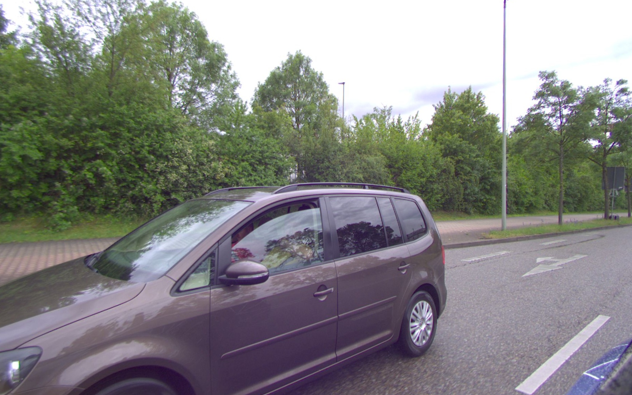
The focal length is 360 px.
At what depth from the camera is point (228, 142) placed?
1657 cm

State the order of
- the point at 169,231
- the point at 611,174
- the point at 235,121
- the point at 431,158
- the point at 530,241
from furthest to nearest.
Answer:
the point at 611,174 → the point at 431,158 → the point at 235,121 → the point at 530,241 → the point at 169,231

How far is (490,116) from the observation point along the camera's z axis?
91.5 feet

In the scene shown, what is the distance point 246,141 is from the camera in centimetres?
1498

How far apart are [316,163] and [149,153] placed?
9.06 m

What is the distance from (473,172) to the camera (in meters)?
25.4

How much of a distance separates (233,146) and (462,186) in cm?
1735

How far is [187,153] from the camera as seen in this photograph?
525 inches

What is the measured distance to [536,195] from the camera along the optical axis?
3618 cm

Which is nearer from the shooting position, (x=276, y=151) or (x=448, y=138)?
(x=276, y=151)

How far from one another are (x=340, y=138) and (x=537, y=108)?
10464 millimetres

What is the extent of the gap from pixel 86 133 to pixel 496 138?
2967 cm

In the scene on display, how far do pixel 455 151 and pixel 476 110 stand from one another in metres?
3.41

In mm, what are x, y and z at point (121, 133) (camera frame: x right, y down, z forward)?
(-6771, -2160, 12287)

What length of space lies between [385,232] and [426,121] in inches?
1086

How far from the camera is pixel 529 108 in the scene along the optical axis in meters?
19.0

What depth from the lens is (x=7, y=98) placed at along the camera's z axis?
34.7 ft

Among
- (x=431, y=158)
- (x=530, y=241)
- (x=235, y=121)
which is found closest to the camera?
(x=530, y=241)

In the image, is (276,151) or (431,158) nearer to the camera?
(276,151)

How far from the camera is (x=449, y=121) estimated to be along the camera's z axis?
30040 mm

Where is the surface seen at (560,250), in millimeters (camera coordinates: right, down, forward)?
(7536, 1566, 11221)

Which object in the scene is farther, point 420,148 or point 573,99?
point 420,148

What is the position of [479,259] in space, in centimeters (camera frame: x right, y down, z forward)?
(404, 149, 898)
